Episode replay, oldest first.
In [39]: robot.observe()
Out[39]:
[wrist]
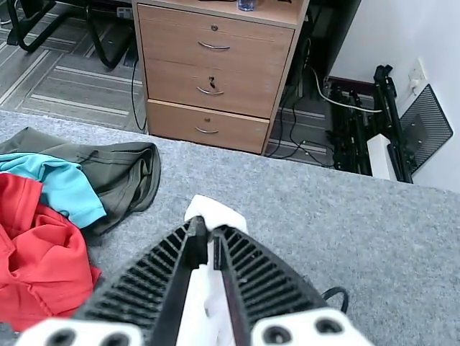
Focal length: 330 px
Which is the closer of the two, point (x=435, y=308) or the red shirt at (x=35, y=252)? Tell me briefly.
I'd say the red shirt at (x=35, y=252).
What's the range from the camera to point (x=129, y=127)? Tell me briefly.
I'd estimate 56.3 inches.
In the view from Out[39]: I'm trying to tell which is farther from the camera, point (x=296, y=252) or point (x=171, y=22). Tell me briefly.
Point (x=171, y=22) is further away.
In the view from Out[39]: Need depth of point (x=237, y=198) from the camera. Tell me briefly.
18.2 inches, roughly.
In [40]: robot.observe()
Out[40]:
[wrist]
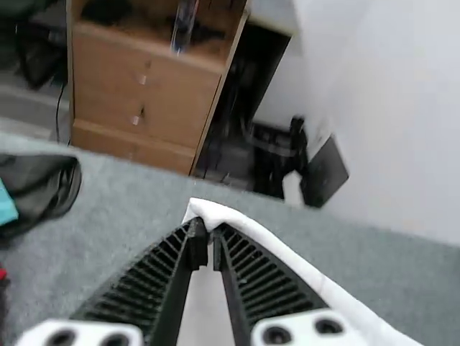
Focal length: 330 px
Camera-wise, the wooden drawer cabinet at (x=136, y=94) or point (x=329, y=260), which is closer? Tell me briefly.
That would be point (x=329, y=260).
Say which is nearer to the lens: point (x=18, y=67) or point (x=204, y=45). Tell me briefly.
The closer one is point (x=204, y=45).
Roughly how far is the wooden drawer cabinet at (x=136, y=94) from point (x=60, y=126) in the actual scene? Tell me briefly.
Around 20.8 inches.
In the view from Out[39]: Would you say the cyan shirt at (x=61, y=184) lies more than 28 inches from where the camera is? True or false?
False
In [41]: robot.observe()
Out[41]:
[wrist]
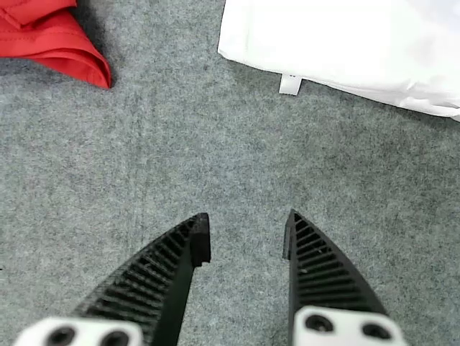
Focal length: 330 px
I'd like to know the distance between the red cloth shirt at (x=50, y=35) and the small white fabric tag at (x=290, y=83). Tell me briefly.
About 6.7 inches.
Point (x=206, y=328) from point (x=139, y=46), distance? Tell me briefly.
I'd say 8.7 inches.
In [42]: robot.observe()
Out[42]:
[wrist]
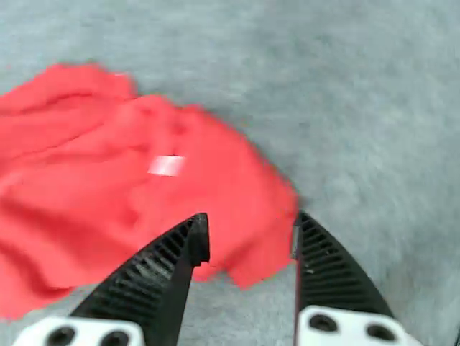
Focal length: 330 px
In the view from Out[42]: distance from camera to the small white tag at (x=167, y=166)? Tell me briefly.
10.4 inches or so.
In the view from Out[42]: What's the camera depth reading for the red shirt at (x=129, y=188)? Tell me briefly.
Estimated at 10.4 inches.
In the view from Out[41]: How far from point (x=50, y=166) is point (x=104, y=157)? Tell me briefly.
Best guess: 1.7 inches.
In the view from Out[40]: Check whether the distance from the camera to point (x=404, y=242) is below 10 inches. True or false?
False
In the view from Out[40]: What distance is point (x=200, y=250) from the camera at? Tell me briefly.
Point (x=200, y=250) sits about 4.9 inches away.
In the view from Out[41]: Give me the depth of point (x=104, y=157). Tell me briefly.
10.0 inches.
